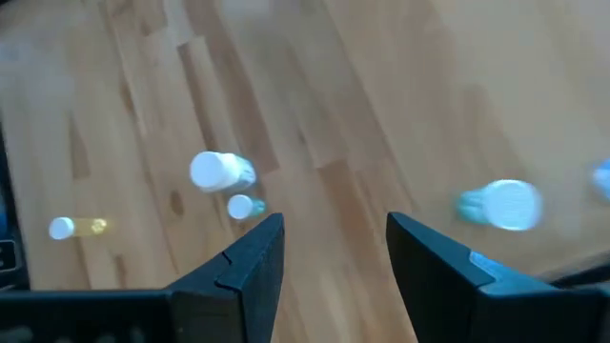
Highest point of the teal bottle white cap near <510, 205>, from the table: 8.3 inches.
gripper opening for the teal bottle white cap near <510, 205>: 1.0 inches.
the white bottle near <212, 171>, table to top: 3.3 inches.
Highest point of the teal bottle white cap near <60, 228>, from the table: 2.4 inches.
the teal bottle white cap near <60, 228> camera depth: 14.8 inches.
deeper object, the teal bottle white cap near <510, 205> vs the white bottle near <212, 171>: The white bottle.
